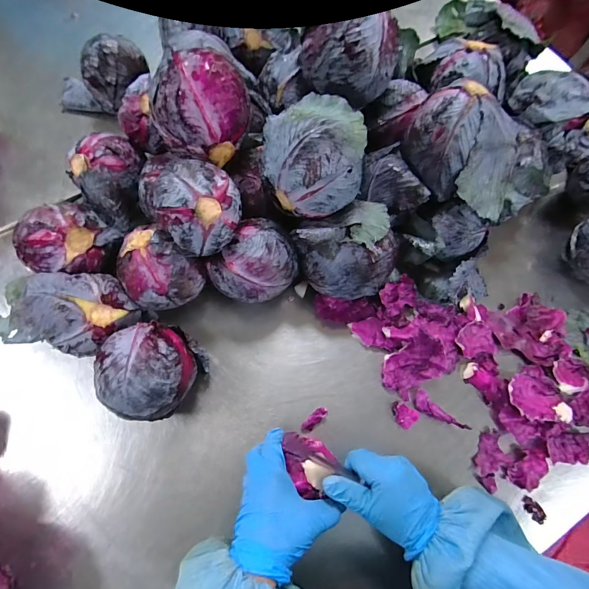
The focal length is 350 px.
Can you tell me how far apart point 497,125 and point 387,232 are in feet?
0.621

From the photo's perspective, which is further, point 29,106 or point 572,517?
point 29,106

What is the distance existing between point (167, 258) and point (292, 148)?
0.211 metres

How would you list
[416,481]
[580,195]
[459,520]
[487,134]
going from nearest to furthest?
1. [459,520]
2. [416,481]
3. [487,134]
4. [580,195]

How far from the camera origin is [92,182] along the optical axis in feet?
1.618

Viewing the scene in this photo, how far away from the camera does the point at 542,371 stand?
52.3cm

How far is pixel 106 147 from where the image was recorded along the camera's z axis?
1.650ft

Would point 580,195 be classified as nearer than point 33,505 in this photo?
No

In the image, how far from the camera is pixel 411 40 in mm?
575

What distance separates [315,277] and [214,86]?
0.267 metres

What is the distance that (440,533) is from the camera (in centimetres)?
35.2

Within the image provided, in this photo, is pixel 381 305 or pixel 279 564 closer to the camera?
pixel 279 564

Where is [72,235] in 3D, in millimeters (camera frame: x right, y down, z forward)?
(-300, -80, 470)

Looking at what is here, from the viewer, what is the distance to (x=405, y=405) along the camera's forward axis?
1.663ft

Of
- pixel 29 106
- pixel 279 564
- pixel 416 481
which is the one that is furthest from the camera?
pixel 29 106

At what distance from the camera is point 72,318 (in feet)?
1.396

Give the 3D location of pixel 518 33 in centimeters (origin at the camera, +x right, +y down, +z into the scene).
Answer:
(38.2, -44.5, 59.3)

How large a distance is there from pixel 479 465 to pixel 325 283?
329 mm

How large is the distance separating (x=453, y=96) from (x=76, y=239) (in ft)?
1.737

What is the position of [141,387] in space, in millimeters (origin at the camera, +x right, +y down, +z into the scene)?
(-174, 106, 396)

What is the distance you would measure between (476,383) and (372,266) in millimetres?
246

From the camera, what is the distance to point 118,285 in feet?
1.574

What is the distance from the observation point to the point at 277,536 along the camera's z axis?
0.329 m
